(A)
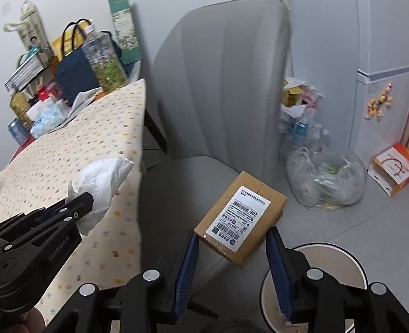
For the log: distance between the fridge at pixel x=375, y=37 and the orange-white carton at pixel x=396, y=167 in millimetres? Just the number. 666
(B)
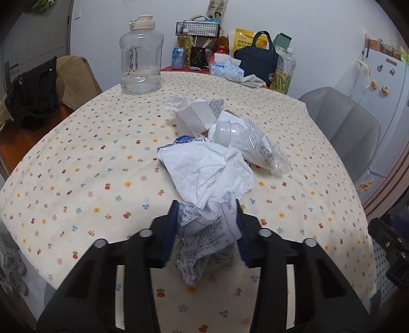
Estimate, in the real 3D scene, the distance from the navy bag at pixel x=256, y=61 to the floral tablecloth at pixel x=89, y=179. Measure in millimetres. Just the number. 773
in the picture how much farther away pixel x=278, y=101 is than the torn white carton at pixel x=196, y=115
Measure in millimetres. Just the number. 288
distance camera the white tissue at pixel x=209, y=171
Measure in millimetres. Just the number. 150
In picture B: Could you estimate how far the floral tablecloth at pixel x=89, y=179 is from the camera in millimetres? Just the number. 156
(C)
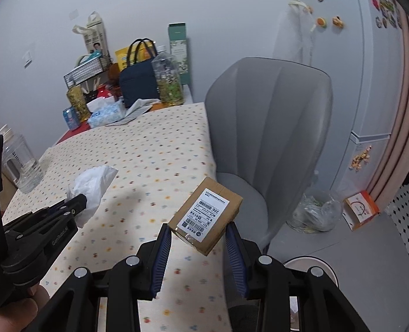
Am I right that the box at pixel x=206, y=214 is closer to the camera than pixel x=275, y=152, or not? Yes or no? yes
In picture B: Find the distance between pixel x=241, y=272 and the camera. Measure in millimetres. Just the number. 112
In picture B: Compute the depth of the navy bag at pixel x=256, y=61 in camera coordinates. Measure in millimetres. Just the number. 599
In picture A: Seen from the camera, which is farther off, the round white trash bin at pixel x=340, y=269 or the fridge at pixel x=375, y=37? fridge
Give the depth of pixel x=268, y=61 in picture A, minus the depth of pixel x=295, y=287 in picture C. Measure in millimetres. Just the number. 262
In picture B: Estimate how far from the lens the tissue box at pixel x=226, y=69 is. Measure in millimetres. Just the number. 556
